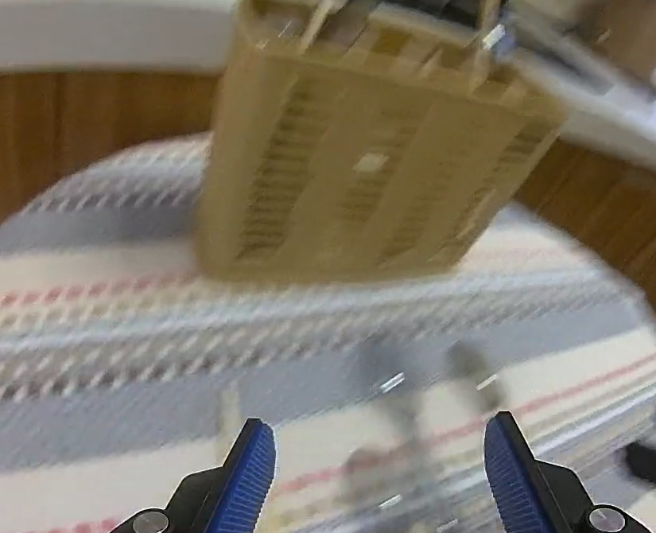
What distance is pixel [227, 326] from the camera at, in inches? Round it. About 10 inches from the camera.
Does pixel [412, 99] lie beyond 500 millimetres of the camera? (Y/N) N
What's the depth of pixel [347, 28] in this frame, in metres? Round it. 0.23 metres from the camera.
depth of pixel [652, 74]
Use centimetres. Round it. Pixel [652, 74] sits about 91 centimetres away.
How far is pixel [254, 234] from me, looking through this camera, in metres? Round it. Estimated at 0.25 metres.
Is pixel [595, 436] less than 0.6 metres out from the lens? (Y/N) Y
